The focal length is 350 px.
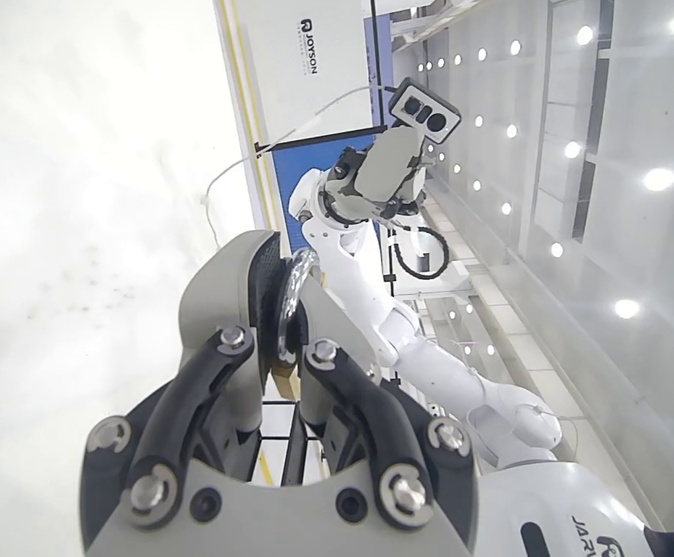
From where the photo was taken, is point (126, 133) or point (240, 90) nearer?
point (126, 133)

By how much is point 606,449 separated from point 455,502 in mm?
5839

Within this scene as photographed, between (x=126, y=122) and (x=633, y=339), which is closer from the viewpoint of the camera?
(x=126, y=122)

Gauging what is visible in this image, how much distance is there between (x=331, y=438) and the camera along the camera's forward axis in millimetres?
91

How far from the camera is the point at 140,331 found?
1.134 feet

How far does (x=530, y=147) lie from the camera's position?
5.141m

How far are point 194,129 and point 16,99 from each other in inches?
12.29

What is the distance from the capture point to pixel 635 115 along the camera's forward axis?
3692 millimetres

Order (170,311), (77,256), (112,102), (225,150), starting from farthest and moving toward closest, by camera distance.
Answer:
(225,150) → (170,311) → (112,102) → (77,256)

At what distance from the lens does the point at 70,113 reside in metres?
0.251

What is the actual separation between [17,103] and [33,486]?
10.76 inches

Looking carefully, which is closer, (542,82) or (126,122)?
(126,122)

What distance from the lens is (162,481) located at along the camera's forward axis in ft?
0.190

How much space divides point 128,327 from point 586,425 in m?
5.808

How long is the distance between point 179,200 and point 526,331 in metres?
6.133

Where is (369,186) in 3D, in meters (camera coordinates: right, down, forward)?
(0.028, -0.079, 0.301)

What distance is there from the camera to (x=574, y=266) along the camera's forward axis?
4860 mm

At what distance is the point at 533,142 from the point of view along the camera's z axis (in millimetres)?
5081

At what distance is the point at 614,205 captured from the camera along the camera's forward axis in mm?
4146

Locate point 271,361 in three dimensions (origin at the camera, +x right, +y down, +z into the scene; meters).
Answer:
(-0.022, 0.028, 0.115)

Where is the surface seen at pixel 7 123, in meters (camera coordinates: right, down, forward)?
(-0.223, -0.106, 0.194)

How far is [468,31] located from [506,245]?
3.475 m

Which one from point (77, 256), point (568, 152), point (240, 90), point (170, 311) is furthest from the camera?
point (568, 152)
